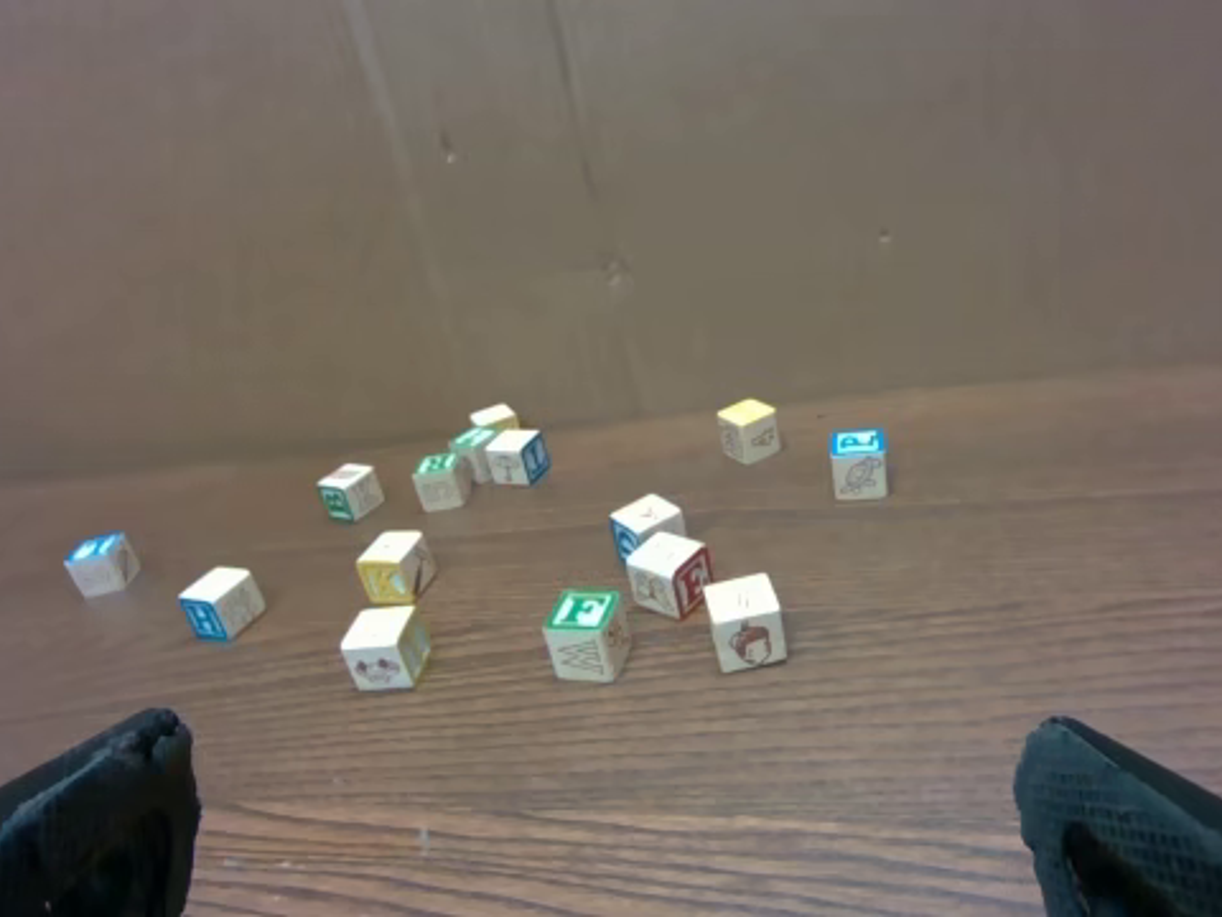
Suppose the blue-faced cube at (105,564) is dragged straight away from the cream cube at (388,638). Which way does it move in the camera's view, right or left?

left

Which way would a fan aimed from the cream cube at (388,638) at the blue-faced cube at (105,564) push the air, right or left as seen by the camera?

left

